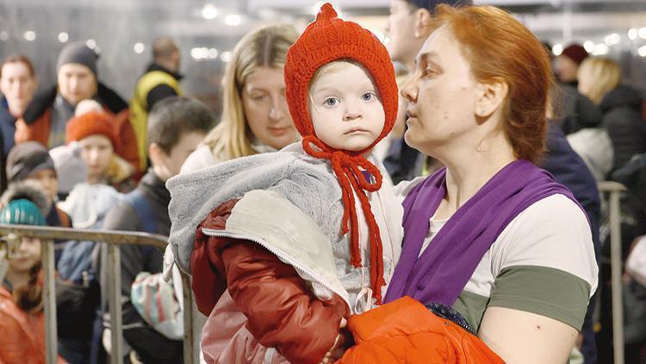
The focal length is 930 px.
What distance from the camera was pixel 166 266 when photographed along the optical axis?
7.56 ft

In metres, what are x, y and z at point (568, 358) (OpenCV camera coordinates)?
(0.57, 0.41, 2.15)

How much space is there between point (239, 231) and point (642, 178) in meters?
3.29

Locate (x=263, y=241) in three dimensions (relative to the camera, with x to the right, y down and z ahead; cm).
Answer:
(-12, 12, 192)

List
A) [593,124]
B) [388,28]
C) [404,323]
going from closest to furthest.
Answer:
1. [404,323]
2. [388,28]
3. [593,124]

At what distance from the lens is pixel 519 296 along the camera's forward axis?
2.03 metres

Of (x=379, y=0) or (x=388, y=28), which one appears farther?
(x=379, y=0)

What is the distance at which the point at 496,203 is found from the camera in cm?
217

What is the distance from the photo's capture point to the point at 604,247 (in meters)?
5.41

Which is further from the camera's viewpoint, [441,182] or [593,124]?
[593,124]

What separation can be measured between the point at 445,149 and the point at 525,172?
23 cm

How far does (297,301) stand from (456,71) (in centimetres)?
75

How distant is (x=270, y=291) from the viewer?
6.19 feet

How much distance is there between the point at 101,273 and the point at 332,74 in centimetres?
249

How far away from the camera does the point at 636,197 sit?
4.81 metres

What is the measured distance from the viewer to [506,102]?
7.54ft

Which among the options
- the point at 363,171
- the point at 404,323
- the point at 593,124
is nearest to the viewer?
the point at 404,323

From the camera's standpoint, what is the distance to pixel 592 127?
6.43 m

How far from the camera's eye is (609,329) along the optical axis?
537cm

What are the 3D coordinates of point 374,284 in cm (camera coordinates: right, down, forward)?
(12, 24, 216)

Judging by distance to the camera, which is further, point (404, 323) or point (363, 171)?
point (363, 171)

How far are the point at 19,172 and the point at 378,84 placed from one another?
383 cm

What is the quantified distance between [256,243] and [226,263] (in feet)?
0.28
